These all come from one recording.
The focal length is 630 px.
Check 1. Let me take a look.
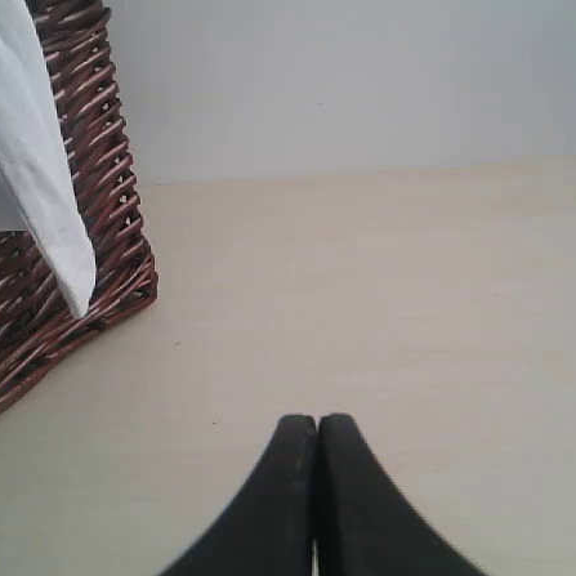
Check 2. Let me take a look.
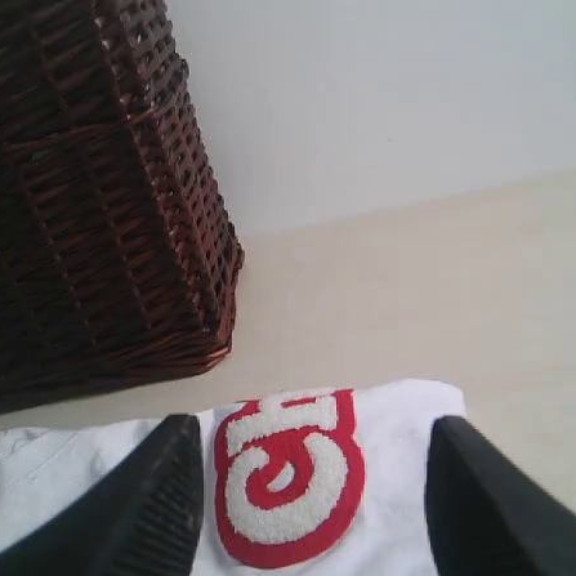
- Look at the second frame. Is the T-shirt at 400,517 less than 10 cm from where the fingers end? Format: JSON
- {"result": false}
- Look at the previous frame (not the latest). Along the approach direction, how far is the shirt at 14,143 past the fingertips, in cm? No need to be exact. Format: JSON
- {"result_cm": 16}
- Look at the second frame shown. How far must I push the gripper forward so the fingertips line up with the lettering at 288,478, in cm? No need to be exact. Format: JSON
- {"result_cm": 17}
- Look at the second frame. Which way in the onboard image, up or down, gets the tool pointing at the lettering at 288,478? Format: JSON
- {"result": "down"}
